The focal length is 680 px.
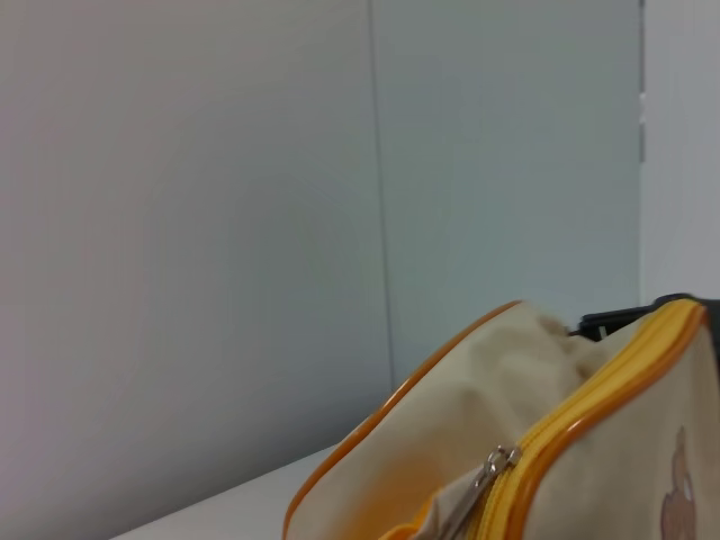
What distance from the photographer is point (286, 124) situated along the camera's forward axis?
1.571ft

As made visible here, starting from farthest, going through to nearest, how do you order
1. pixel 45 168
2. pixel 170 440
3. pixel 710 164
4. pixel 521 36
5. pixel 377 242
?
pixel 710 164 → pixel 521 36 → pixel 377 242 → pixel 170 440 → pixel 45 168

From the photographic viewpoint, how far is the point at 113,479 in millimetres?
420

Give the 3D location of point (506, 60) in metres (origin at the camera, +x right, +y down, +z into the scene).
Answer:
(0.141, -0.195, 0.631)

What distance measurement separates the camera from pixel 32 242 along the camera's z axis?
37.7 cm

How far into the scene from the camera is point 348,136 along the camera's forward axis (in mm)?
516

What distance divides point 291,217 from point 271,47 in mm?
116

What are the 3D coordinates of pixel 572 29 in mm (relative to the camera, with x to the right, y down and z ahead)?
(219, -243, 690)

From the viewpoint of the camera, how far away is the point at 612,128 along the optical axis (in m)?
0.757

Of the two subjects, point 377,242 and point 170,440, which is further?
point 377,242

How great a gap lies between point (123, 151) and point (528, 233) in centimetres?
41.4

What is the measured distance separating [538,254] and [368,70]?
279 millimetres

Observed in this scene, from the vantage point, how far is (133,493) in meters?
0.429

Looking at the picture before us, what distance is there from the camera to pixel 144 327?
424mm

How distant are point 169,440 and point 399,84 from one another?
1.044 feet

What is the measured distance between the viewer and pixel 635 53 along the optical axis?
771 mm

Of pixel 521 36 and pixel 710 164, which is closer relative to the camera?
pixel 521 36

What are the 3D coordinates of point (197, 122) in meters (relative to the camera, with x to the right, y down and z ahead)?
(-0.098, -0.095, 0.434)

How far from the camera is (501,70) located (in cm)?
62.6

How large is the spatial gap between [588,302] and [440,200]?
270mm

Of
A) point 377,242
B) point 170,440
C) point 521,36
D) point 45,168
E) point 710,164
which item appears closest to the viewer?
point 45,168

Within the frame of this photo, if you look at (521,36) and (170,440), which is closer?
(170,440)

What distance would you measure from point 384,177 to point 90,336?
255 mm
